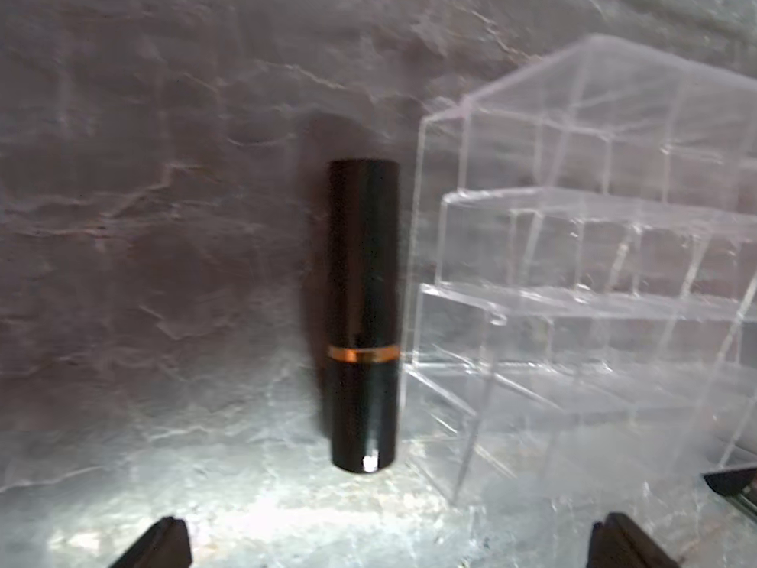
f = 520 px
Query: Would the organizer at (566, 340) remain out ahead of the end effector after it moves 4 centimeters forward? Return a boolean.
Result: true
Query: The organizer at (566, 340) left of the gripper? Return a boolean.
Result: false
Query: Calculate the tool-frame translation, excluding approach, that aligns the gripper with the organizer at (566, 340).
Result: 6.2 centimeters to the right, 2.1 centimeters down
